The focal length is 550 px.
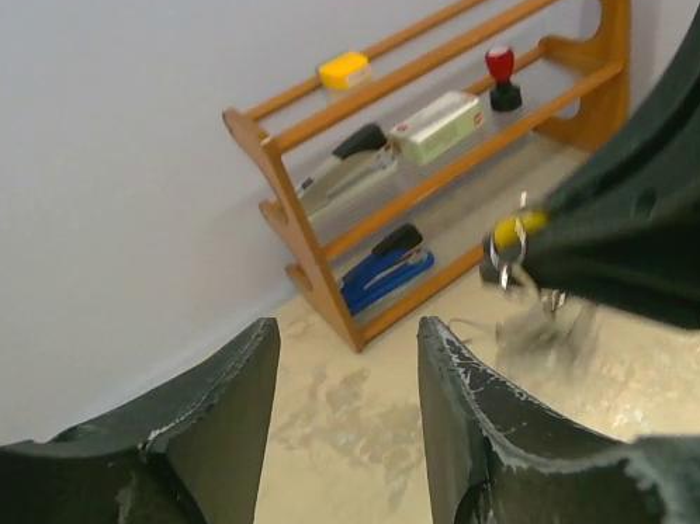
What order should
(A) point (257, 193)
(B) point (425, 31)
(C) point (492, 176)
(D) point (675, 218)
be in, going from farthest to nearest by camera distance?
(C) point (492, 176)
(A) point (257, 193)
(B) point (425, 31)
(D) point (675, 218)

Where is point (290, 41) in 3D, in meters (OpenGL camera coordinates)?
(-0.073, 0.269, -0.658)

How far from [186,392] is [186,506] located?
2.4cm

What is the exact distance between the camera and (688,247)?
16.5cm

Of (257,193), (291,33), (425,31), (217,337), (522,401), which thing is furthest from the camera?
(217,337)

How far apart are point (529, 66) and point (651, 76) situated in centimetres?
17.0

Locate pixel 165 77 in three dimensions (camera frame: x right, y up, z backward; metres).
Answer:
(-0.206, 0.206, -0.611)

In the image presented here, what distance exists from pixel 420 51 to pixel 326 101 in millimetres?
165

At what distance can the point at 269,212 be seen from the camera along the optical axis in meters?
0.643

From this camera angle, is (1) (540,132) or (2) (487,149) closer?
(2) (487,149)

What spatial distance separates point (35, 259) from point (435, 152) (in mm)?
474

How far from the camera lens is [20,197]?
59.5 cm

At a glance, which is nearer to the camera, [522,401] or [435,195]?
[522,401]

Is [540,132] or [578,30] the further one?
[540,132]

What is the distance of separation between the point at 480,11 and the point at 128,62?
407 millimetres

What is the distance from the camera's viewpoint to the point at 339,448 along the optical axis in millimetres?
586

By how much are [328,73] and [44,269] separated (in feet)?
1.292

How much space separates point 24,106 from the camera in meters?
0.560

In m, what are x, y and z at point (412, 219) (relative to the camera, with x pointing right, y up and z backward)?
(0.096, 0.065, -0.830)

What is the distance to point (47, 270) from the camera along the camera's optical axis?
2.106 feet

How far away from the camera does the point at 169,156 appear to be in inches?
25.69

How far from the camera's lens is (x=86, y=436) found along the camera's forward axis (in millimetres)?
74

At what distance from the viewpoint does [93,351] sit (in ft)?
2.339
